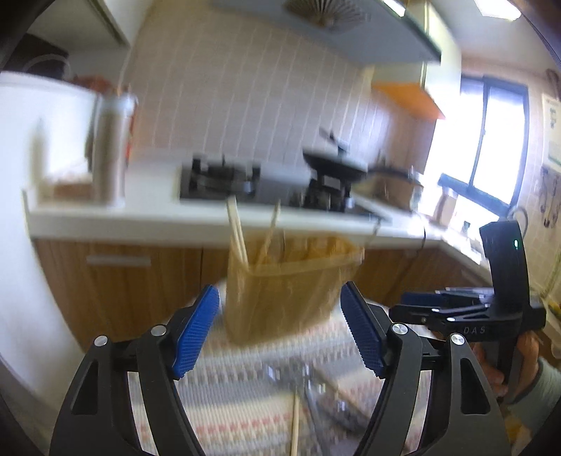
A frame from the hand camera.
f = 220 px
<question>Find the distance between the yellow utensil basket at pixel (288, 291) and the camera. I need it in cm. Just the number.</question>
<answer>25.2</answer>
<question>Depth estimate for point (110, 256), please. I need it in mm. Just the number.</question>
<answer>315</answer>
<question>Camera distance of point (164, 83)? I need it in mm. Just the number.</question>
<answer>626</answer>
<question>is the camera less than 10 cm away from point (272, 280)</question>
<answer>No.</answer>
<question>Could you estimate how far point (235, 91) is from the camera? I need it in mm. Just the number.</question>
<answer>766</answer>
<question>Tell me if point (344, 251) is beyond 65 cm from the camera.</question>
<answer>No.</answer>
